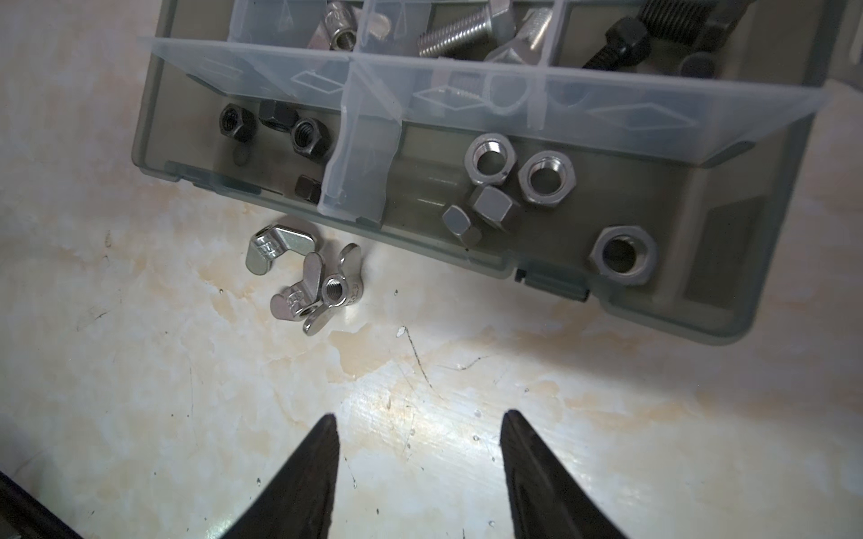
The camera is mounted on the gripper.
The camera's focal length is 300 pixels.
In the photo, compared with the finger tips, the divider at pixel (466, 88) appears higher.
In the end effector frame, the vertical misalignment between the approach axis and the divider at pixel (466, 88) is 92 millimeters up.
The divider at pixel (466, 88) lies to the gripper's right.
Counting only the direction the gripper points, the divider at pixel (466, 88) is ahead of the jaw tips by 74 millimeters.
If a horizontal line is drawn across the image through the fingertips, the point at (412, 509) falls below it.
